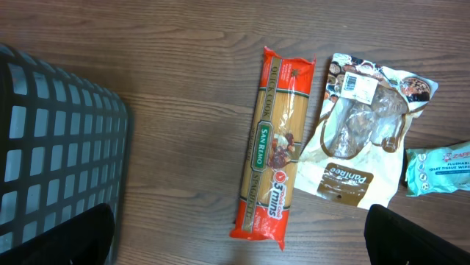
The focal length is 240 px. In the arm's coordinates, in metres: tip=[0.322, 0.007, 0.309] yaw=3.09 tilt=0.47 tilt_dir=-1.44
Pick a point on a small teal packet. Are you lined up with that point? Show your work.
Small teal packet: pixel (438, 171)
Spot straight below the gripper: (251, 154)
Offset right in the picture: about 0.279 m
Offset up in the picture: about -0.019 m
Picture right, in the arm's axes = (cos(yaw), sin(yaw)) = (cos(3.09), sin(3.09)) = (-0.999, 0.052)
Picture up, in the arm's axes = (-sin(yaw), cos(yaw)) = (-0.052, -0.999)
Move = offset right * picture right + offset up * picture up = 0.279 * (-0.999, 0.052) + (-0.019) * (-0.052, -0.999) = (-0.278, 0.033) m
Target = tip + move = (0.322, 0.007) + (-0.278, 0.033) = (0.044, 0.040) m
Distance to move = sqrt((-0.278)^2 + 0.033^2) = 0.280 m
Lined up (within 0.02 m)? 0.280 >= 0.02, so no
